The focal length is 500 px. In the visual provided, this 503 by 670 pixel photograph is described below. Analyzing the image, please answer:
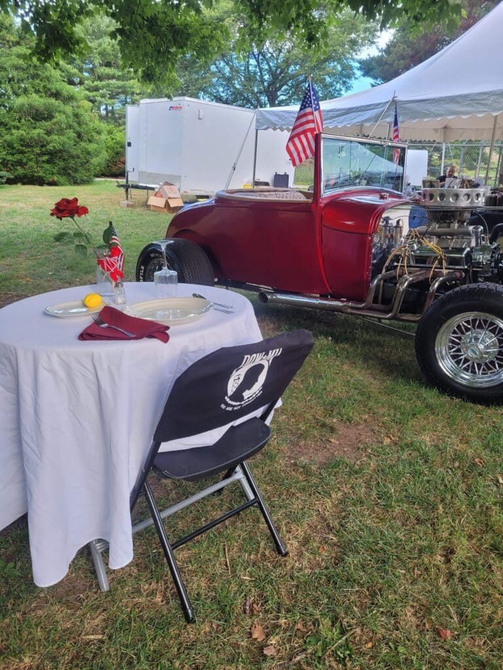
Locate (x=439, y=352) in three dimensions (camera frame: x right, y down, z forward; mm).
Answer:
(1273, 122, 3387)

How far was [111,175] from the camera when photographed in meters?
24.5

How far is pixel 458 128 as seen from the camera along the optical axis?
11953mm

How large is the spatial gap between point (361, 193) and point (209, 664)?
3.65 metres

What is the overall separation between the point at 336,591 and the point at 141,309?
1399mm

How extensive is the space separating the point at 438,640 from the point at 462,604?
0.20 m

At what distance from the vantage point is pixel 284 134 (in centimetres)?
1539

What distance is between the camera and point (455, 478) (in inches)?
103

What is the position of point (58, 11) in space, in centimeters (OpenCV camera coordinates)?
(-234, -393, 607)

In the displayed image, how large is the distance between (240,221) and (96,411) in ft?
10.1

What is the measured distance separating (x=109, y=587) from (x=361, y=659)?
977 mm

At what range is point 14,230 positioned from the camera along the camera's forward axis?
9.98 metres

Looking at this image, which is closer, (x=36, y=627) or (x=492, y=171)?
(x=36, y=627)

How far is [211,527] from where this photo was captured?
6.48 feet

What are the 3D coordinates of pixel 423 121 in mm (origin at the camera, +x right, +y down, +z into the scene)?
(3101, -3857, 9031)

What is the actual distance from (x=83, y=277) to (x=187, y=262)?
2.58 m

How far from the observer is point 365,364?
4.02 m

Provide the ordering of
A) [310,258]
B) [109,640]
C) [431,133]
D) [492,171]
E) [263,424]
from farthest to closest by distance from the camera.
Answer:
[492,171], [431,133], [310,258], [263,424], [109,640]

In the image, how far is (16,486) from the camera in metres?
1.89

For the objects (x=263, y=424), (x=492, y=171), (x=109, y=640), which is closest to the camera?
(x=109, y=640)

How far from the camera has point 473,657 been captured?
5.53 ft

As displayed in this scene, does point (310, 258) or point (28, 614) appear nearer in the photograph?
point (28, 614)
